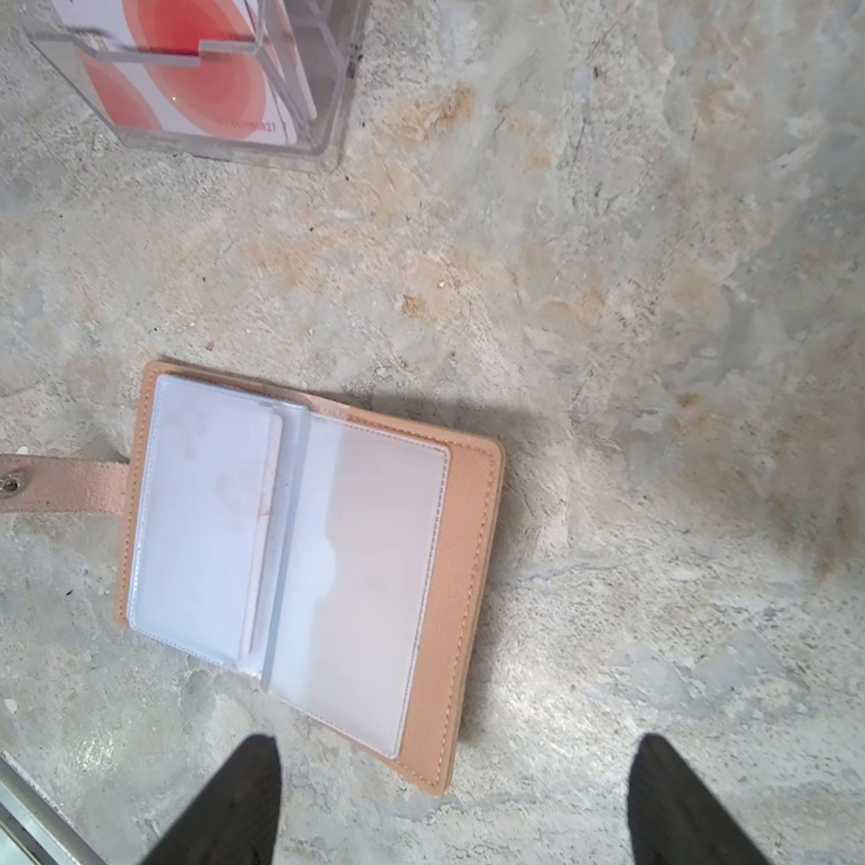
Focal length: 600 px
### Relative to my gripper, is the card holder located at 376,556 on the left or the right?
left

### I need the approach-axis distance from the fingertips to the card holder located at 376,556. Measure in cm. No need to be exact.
10

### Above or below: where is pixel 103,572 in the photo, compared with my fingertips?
above

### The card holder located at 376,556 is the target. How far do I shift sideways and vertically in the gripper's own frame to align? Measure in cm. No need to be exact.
left: 2 / down: 4

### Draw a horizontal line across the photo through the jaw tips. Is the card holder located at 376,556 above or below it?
above

